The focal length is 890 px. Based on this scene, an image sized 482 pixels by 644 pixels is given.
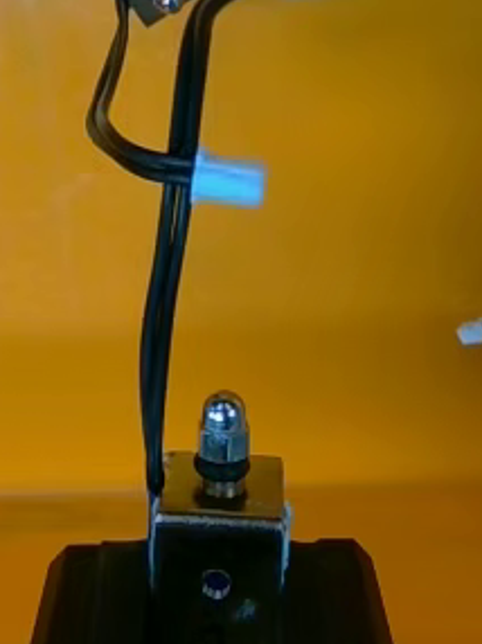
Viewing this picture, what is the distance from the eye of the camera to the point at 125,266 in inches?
9.37

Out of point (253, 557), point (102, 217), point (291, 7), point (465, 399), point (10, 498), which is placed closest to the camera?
point (253, 557)

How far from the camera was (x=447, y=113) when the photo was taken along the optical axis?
0.705 ft

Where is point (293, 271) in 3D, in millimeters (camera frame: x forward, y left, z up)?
(237, -14, 14)

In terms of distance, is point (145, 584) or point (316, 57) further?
point (316, 57)

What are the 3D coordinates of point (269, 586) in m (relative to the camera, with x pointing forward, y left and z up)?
(0.101, -0.003, -0.027)

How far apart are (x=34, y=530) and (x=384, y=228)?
5.26 inches

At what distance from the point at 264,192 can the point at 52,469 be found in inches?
4.24

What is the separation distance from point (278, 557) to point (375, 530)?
0.549ft

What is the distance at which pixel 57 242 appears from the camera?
23.5 centimetres

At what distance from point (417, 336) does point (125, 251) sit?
3.24 inches

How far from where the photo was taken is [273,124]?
0.218 m

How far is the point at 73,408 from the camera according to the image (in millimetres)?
261

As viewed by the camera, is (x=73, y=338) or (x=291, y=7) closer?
(x=291, y=7)

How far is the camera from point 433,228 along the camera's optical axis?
23.0 centimetres

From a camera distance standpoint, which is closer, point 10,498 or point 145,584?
point 145,584

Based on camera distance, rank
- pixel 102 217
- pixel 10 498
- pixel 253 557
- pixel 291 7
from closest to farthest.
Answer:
pixel 253 557
pixel 291 7
pixel 102 217
pixel 10 498

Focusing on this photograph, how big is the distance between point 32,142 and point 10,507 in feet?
0.375

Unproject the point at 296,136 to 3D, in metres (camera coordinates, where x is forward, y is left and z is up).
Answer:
(0.219, -0.014, 0.047)

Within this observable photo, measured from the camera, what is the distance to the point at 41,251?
9.32 inches

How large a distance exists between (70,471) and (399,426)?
9.7 cm

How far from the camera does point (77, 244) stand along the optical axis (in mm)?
235

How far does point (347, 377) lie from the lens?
25.3 centimetres
